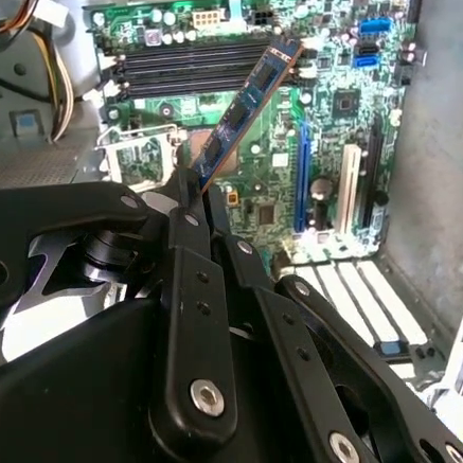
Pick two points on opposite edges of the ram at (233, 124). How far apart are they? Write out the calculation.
Real size ≈ 5.7 cm
Edge pixels: (199, 177), (291, 39)
Size in the image = sqrt((291 - 199)^2 + (177 - 39)^2) = 166 px
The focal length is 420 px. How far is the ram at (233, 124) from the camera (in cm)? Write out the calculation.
Depth = focal length * real size / size in the image = 420 * 5.7 / 166 = 14.4 cm
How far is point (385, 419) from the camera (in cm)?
8.4
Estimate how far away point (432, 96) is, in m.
0.307
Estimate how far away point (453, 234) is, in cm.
29.9
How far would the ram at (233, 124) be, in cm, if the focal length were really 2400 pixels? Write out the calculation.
Depth = focal length * real size / size in the image = 2400 * 5.7 / 166 = 82.4 cm
